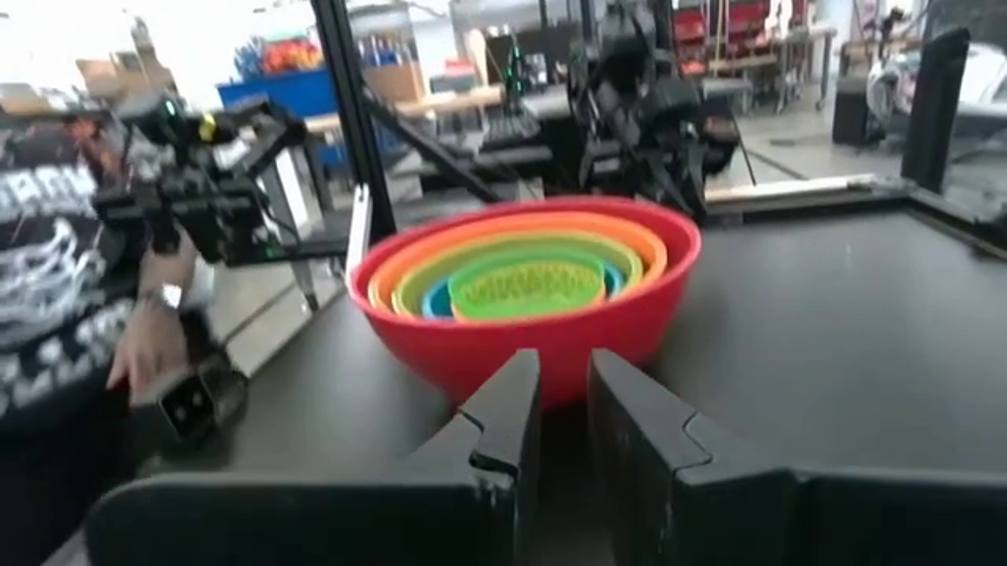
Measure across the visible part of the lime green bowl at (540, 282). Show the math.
Real span ≈ 13.4 cm
Edges: (451, 295), (603, 272)
Span in the image = √((603 − 451)² + (295 − 272)²) = 154 px
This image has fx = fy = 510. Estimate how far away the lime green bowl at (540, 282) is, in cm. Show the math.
Distance from the camera = focal length × real span ÷ span in the image = 510 × 13.4 ÷ 154 = 44.4 cm
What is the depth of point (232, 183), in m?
0.853
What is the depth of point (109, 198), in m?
0.774
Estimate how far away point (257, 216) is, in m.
0.893
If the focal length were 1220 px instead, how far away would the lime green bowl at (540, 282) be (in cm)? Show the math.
Distance from the camera = focal length × real span ÷ span in the image = 1220 × 13.4 ÷ 154 = 106.2 cm
